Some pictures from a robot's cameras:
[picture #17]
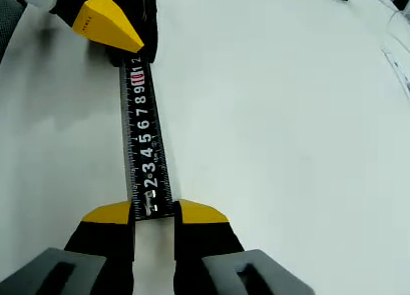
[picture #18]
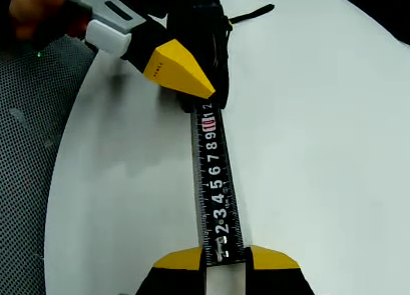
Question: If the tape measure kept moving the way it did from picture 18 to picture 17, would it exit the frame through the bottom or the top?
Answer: the top

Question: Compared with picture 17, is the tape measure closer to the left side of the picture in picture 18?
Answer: no

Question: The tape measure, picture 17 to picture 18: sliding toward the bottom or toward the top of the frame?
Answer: toward the bottom

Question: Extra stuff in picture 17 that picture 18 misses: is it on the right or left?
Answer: right

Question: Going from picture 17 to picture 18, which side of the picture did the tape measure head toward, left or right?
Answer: right

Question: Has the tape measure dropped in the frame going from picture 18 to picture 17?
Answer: no

